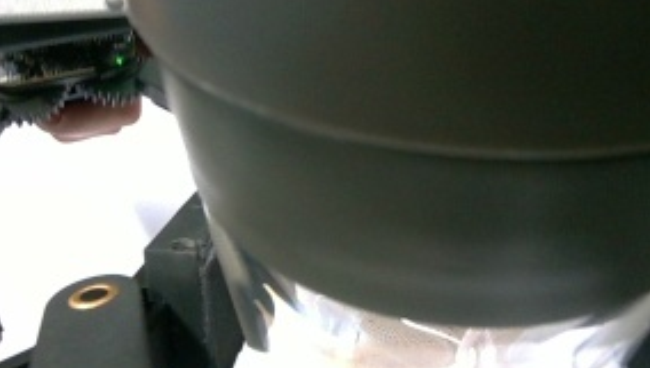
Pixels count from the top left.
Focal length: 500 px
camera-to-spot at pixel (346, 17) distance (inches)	1.5
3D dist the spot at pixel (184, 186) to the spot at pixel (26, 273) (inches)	5.0
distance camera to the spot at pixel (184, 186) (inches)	17.3
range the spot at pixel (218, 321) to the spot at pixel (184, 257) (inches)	0.5
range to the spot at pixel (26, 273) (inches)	15.0
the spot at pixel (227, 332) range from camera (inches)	3.2
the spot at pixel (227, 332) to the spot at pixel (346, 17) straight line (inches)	2.3
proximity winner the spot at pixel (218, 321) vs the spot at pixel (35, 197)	spot at pixel (218, 321)
